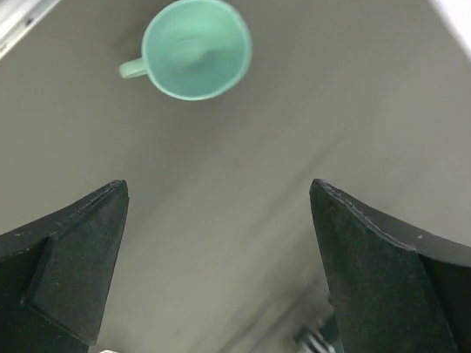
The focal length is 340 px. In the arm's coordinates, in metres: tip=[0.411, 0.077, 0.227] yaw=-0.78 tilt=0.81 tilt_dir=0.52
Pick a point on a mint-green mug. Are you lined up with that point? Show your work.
Mint-green mug: pixel (197, 43)
Where the gripper would land if lowered straight down: (166, 143)
Error right in the image: about 0.032 m
Error up in the image: about 0.101 m
Image right, in the arm's axes = (cos(yaw), sin(yaw)) = (cos(-0.78), sin(-0.78)) = (0.711, -0.703)
Image up, in the arm's axes = (-sin(yaw), cos(yaw)) = (0.703, 0.711)
Move = error right * image right + error up * image up = 0.032 * (0.711, -0.703) + 0.101 * (0.703, 0.711) = (0.094, 0.049) m
Target = tip + move = (0.411, 0.077) + (0.094, 0.049) = (0.505, 0.126) m
Distance to move = sqrt(0.094^2 + 0.049^2) = 0.106 m
Lined up (within 0.02 m)? 0.106 >= 0.02, so no
